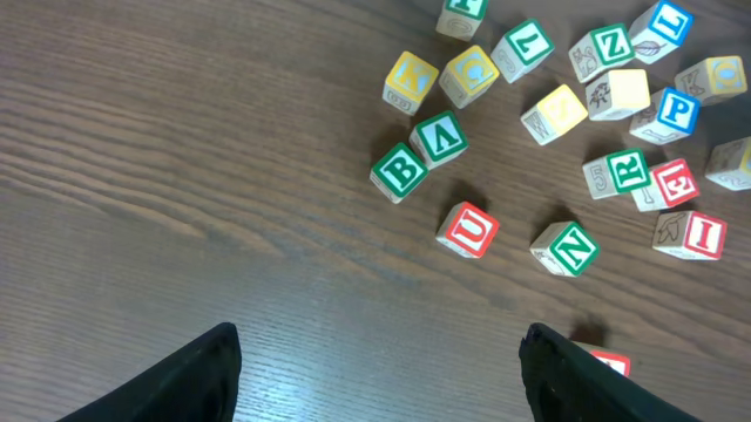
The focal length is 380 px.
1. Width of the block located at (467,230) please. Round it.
roughly 3 cm
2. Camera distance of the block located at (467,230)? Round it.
Roughly 27 cm from the viewpoint.
